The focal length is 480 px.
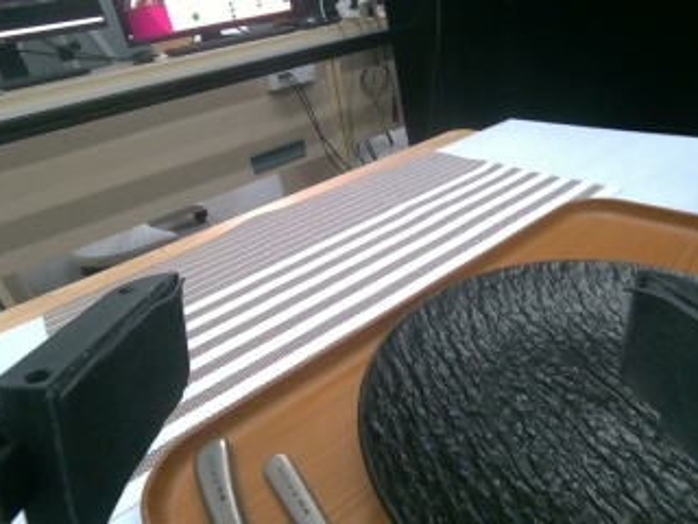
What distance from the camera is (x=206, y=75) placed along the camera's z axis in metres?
1.106

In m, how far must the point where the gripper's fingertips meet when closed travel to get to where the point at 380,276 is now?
0.240

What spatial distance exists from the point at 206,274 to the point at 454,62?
1.291 m

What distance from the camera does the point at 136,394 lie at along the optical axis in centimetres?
7.6

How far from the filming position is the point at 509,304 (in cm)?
26.4

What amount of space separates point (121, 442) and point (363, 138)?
1.817 meters

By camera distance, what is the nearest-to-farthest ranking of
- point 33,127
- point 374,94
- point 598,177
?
point 598,177 < point 33,127 < point 374,94

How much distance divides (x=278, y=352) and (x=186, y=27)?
167.1cm

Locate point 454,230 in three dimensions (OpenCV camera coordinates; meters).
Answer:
(0.090, -0.027, 0.400)

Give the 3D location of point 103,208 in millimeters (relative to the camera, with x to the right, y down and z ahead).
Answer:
(-706, -154, 1363)

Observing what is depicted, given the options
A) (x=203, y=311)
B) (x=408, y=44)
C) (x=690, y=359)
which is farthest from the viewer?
(x=408, y=44)

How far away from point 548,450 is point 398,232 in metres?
0.252

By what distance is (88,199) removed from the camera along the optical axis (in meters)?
1.326

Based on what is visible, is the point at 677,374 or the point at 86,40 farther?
the point at 86,40

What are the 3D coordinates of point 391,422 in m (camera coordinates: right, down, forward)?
(0.018, 0.068, 0.201)

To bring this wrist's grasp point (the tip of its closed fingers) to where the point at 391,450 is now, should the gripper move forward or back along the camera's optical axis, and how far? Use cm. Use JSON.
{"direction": "forward", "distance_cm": 7.5}

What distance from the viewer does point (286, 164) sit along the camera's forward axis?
166.8 cm

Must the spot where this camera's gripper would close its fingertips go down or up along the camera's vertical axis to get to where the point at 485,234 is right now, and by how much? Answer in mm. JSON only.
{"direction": "up", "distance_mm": 29}

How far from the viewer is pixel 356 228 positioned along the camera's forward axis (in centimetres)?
43.5

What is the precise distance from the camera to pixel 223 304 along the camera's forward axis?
14.01 inches

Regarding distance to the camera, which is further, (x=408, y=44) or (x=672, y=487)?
(x=408, y=44)

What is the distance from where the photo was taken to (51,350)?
66 millimetres

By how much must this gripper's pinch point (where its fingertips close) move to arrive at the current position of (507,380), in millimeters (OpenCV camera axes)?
(64, 49, 108)

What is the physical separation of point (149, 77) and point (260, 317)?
1038 millimetres

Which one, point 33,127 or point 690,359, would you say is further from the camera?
point 33,127

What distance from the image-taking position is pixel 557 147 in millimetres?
540

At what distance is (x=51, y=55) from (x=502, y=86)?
5.135ft
